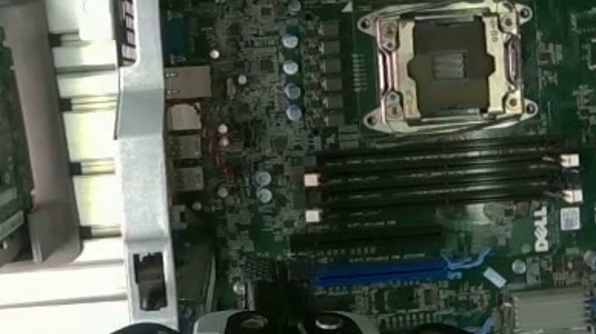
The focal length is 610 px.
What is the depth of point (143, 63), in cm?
21.7
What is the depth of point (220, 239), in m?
0.355
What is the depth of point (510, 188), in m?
0.352
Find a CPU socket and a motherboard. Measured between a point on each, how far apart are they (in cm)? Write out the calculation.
CPU socket: pixel (452, 77), depth ≈ 35.0 cm
Motherboard: pixel (427, 108), depth ≈ 35.0 cm
Difference in the image plane ≈ 2.3 cm
Depth difference = 35.0 − 35.0 = 0.0 cm
Distance = √(difference in the image plane² + depth difference²) = √(2.3² + 0.0²) = 2.3 cm
